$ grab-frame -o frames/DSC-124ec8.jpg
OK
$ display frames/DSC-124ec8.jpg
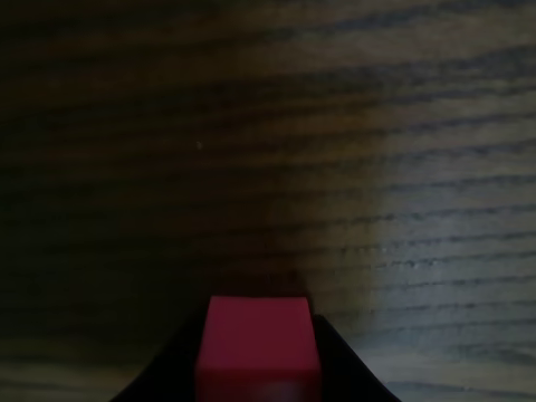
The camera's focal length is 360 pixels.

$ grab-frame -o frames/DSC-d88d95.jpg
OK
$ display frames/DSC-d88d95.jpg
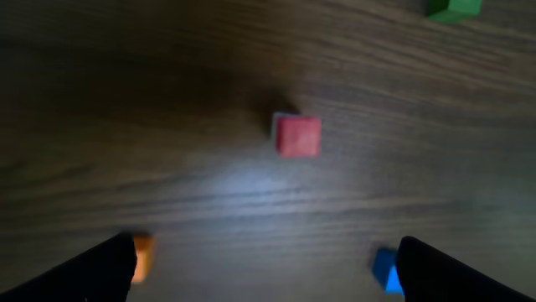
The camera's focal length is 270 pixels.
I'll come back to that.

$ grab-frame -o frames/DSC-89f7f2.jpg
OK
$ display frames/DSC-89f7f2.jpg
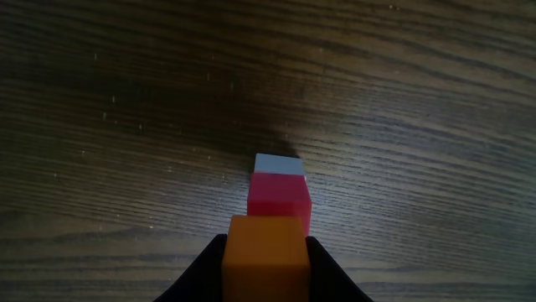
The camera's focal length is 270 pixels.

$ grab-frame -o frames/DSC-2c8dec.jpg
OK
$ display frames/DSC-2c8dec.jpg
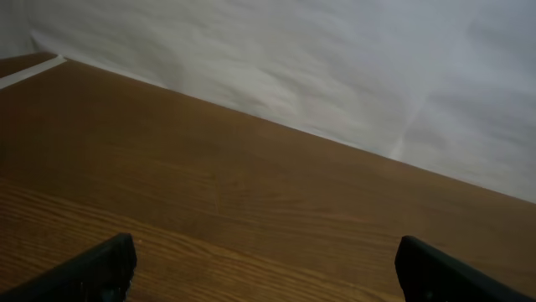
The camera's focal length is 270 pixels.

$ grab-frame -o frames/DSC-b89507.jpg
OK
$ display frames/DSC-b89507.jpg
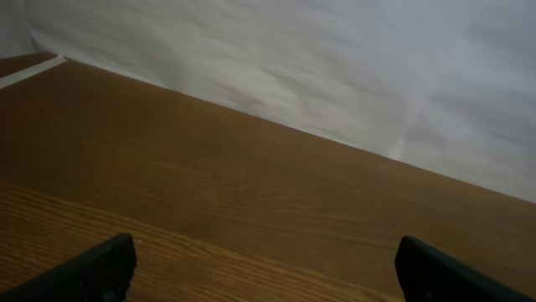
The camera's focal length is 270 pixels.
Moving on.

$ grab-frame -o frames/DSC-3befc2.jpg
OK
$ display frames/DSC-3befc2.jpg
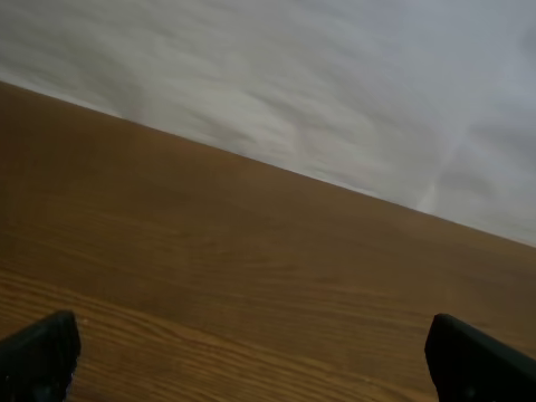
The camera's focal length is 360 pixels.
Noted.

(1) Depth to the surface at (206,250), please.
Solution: Roughly 0.393 m.
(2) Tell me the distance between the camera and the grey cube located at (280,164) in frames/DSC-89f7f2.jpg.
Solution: Roughly 0.144 m.
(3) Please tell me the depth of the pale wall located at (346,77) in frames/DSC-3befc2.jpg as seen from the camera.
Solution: Roughly 0.570 m.
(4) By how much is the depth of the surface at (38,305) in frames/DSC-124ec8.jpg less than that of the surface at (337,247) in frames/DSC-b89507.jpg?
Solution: 0.258 m.
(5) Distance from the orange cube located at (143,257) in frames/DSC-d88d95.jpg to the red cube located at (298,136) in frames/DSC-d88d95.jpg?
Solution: Roughly 0.157 m.
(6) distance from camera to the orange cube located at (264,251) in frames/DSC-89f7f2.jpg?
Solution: Roughly 0.081 m.
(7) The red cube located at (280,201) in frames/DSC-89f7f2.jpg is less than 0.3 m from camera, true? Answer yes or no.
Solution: Yes.
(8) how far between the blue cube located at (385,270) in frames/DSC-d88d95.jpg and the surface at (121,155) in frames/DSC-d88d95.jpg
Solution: Roughly 0.254 m.
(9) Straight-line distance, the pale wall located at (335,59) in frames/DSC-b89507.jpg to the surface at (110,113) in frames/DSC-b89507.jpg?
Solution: Roughly 0.448 m.
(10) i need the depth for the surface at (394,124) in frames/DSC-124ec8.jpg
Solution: Roughly 0.090 m.
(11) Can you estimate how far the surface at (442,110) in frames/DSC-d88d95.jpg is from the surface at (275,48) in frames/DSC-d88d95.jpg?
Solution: Roughly 0.163 m.
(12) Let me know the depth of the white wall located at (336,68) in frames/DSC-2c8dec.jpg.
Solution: Roughly 0.572 m.
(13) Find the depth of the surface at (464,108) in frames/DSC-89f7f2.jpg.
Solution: Roughly 0.146 m.
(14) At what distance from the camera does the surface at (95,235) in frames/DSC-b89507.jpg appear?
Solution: Roughly 0.276 m.
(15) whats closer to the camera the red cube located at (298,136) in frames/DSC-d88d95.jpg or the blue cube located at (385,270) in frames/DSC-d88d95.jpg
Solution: The red cube.
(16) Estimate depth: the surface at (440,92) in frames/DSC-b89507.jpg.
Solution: Roughly 0.565 m.
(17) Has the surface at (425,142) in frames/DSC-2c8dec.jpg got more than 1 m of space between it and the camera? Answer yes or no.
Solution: No.
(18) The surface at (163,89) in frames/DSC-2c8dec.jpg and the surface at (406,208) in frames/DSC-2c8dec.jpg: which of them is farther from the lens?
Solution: The surface at (163,89) in frames/DSC-2c8dec.jpg.
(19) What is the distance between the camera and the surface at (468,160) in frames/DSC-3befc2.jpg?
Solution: Roughly 0.618 m.
